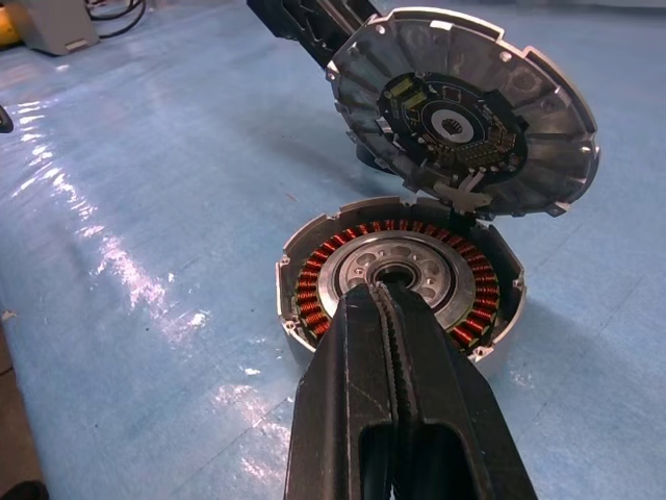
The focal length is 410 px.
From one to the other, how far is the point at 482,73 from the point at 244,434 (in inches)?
5.71

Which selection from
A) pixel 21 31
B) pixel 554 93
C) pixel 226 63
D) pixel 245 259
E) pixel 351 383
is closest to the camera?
pixel 351 383

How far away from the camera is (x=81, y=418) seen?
0.167 metres

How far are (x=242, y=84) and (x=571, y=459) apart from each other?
40.7 cm

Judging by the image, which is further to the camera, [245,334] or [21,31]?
[21,31]

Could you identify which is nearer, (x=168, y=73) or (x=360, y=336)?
(x=360, y=336)

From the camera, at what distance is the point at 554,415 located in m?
0.144

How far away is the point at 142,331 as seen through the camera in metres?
0.196

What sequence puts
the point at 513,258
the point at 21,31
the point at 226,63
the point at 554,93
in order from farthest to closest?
the point at 21,31 > the point at 226,63 > the point at 513,258 > the point at 554,93

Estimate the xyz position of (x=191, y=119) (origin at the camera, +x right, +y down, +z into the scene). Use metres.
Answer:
(-0.125, -0.119, 0.374)

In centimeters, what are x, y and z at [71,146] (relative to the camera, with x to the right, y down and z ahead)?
(-23.3, -9.2, 36.7)

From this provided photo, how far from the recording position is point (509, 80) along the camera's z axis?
108 mm

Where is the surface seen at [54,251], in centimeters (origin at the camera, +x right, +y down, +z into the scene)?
(-17.1, 0.2, 25.3)

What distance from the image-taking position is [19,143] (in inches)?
15.29

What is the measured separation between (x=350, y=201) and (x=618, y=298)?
14.4 centimetres

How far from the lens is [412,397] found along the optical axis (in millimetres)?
62

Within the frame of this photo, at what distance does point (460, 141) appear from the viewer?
0.148 metres

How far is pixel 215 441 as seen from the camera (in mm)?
153

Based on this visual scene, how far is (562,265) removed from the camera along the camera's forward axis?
7.61 inches

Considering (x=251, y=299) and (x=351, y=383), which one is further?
(x=251, y=299)

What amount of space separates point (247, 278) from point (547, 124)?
152 millimetres

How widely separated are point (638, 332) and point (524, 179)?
0.275 ft

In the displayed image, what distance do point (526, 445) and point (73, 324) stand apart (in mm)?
210
